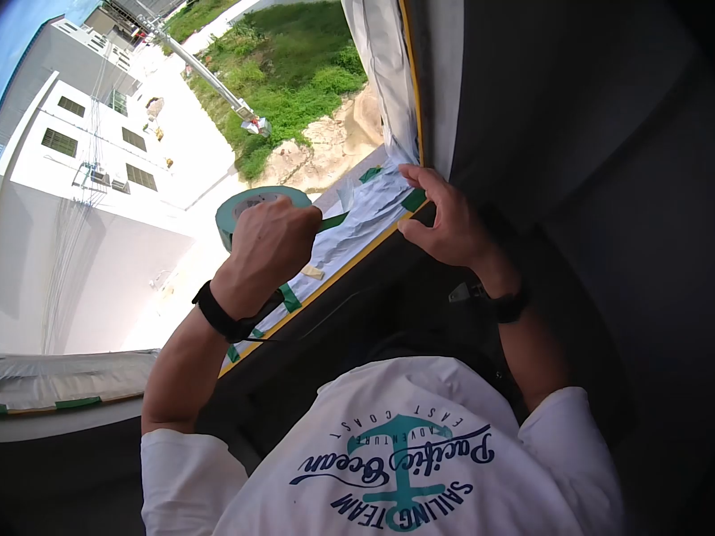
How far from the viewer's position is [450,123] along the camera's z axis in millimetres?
388

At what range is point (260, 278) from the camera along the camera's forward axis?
25.1 cm

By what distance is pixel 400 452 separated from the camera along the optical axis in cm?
22.6

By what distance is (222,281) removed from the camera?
246 mm

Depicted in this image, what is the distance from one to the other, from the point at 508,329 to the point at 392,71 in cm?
40.1

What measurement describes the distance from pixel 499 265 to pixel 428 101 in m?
0.29

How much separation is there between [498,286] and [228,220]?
0.33 m

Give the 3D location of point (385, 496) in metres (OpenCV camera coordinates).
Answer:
(0.027, 0.191, 0.170)

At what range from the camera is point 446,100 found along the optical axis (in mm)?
342

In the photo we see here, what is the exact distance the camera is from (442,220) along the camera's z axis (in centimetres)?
27.9

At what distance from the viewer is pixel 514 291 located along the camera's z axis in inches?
10.66

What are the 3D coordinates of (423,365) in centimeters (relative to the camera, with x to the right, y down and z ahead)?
(9.9, 14.5, 38.6)

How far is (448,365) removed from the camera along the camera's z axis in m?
0.38

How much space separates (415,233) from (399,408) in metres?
0.20

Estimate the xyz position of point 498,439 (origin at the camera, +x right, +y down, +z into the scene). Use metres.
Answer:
(0.143, 0.169, 0.209)

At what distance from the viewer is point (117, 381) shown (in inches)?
18.97
